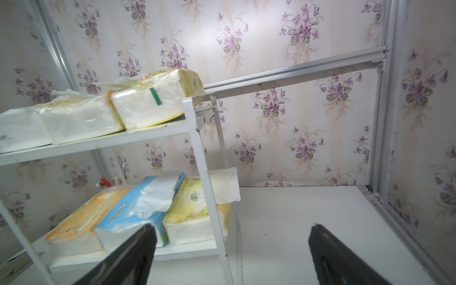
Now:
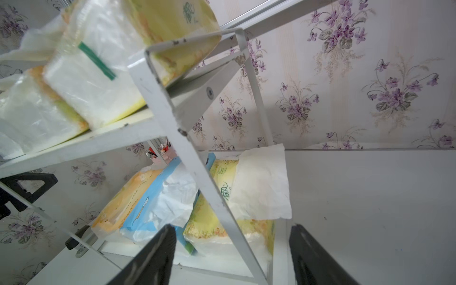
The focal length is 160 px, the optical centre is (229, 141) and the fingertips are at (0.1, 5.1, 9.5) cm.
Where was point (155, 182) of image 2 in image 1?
[130, 192]
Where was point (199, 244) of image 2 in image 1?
[174, 230]
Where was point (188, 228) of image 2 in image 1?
[166, 218]
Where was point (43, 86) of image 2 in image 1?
[108, 101]
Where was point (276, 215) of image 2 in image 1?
[231, 200]
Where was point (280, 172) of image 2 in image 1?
[234, 182]
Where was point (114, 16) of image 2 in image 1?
[176, 82]
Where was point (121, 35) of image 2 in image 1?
[175, 89]
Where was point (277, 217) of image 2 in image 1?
[232, 201]
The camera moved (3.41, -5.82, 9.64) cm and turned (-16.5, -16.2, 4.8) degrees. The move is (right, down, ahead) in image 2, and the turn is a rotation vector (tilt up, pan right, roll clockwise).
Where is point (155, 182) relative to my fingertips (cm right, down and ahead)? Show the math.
In image 1: (130, 192)
Lens distortion: small
Without the rotation = (130, 192) rotated by (16.5, 16.2, -4.8) degrees = (190, 146)
Shift in y = 146 − 182 = -36 px
Pixels from centre = 146 − 141 = 5 px
Depth = (focal length × move down − pixels from centre × move ahead) / shift = (160 × (-5.82) − 5 × 9.64) / (-36) = (-931.2 − 48.2) / (-36) = -979.4 / (-36) = 27.2 cm
Right of the camera ≈ -12.6 cm
Down from the camera ≈ 6.4 cm
From the fingertips = (right, down, depth) − fingertips = (-12.6, 6.4, 27.2) − (0.1, 5.1, 9.5) = (-12.7, 1.3, 17.7) cm
Between the fingers? no
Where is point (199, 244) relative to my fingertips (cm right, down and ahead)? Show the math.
In image 1: (174, 230)
Lens distortion: small
Without the rotation = (174, 230) rotated by (16.5, 16.2, -4.8) degrees = (229, 176)
Shift in y = 176 − 244 = -68 px
Pixels from centre = 176 − 141 = 35 px
Depth = (focal length × move down − pixels from centre × move ahead) / shift = (160 × (-5.82) − 35 × 9.64) / (-68) = (-931.2 − 337.4) / (-68) = -1268.6 / (-68) = 18.7 cm
Right of the camera ≈ -3.5 cm
Down from the camera ≈ 11.3 cm
From the fingertips = (right, down, depth) − fingertips = (-3.5, 11.3, 18.7) − (0.1, 5.1, 9.5) = (-3.6, 6.2, 9.2) cm
Between the fingers? no
